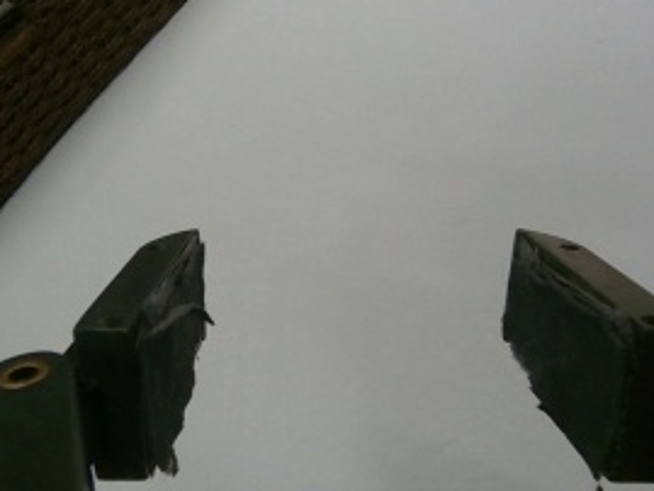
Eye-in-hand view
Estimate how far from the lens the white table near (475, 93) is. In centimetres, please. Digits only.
26.5
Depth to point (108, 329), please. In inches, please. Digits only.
2.7
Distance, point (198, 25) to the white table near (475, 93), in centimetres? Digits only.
25.3
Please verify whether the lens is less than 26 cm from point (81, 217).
no
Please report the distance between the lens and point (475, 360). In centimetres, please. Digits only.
19.3
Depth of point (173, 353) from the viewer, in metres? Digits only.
0.084
